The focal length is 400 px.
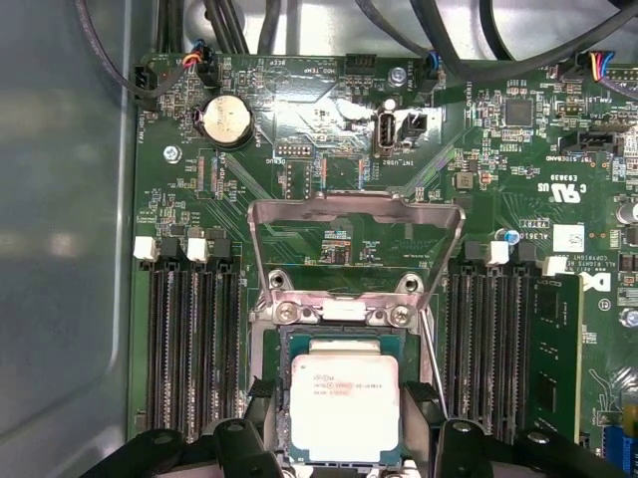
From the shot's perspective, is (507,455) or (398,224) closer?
(507,455)

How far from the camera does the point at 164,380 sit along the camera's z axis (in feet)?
0.549

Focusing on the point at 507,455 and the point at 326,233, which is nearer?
the point at 507,455

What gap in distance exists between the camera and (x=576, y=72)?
0.526ft

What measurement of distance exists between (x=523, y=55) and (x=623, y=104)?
0.154 ft

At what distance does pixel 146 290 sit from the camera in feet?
0.548

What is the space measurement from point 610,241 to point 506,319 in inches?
2.21

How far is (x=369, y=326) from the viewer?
0.163 metres

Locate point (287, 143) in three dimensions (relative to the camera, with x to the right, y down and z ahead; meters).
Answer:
(-0.013, -0.043, 0.169)

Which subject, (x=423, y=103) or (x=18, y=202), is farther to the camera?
(x=423, y=103)

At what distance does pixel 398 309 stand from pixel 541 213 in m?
0.074

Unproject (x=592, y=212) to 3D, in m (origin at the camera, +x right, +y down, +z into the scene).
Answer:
(0.117, -0.014, 0.167)

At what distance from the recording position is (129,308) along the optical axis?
16.8cm

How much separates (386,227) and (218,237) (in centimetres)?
7.1

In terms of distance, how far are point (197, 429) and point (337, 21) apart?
0.194 metres

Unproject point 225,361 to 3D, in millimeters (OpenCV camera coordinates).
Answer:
(-39, 50, 167)

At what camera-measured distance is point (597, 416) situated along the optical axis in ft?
0.546

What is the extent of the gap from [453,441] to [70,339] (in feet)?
0.412

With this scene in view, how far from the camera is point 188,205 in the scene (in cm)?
16.9

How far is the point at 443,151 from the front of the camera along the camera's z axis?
168mm

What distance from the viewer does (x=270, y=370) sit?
0.547ft
